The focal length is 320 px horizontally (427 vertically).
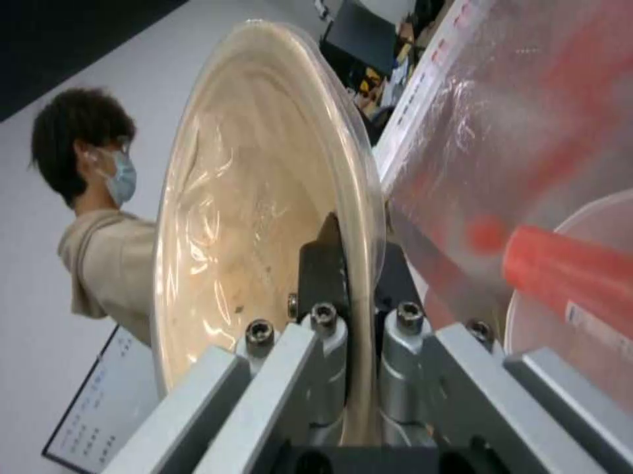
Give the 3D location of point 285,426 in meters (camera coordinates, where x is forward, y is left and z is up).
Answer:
(0.073, 0.007, -0.032)

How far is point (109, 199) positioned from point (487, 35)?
3.046ft

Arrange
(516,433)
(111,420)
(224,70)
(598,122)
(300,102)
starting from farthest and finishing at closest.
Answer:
(111,420) → (598,122) → (224,70) → (300,102) → (516,433)

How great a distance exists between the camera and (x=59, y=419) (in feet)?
6.651

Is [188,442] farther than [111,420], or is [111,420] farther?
[111,420]

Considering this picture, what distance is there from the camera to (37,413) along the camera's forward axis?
200.3cm

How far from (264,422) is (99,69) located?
4272 mm

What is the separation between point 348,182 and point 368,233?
0.63 inches

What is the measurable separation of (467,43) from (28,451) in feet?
8.843

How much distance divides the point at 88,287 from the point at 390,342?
2.974ft

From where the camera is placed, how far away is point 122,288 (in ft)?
2.382

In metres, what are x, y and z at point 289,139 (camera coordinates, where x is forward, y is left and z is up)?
(0.169, 0.014, 0.039)

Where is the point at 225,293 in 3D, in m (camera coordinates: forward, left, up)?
(0.200, 0.056, -0.026)

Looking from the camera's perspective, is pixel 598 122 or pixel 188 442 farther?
pixel 598 122

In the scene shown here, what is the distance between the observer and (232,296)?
199 millimetres

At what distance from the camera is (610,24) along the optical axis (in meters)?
0.321

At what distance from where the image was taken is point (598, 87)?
1.109 feet

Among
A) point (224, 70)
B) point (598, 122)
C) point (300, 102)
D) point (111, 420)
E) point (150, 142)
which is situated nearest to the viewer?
point (300, 102)

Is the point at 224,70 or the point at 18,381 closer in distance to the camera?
the point at 224,70

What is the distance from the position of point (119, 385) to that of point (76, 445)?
316mm

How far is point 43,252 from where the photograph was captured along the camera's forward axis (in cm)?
242.4

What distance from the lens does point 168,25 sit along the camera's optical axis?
4148 millimetres

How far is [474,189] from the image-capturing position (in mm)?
394
